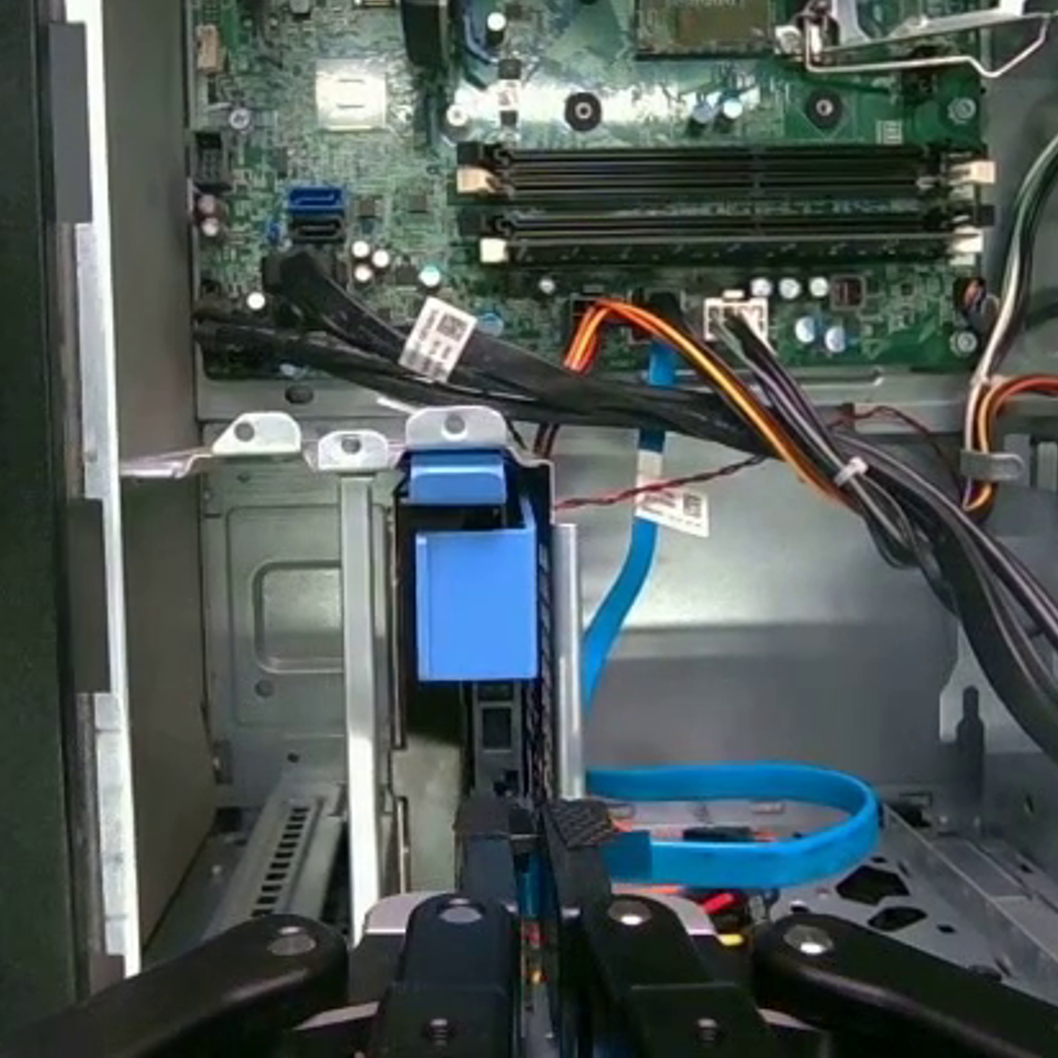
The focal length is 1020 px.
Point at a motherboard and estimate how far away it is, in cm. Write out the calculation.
Pixel: (499, 75)
Endpoints: (193, 98), (979, 98)
Apparent size = 979 - 193 = 786 px
Physical size: about 24.3 cm
Distance = focal length * physical size / apparent size = 1020 * 24.3 / 786 = 31.5 cm
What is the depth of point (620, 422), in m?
0.268
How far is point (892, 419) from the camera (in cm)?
32.7
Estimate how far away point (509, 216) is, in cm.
30.4
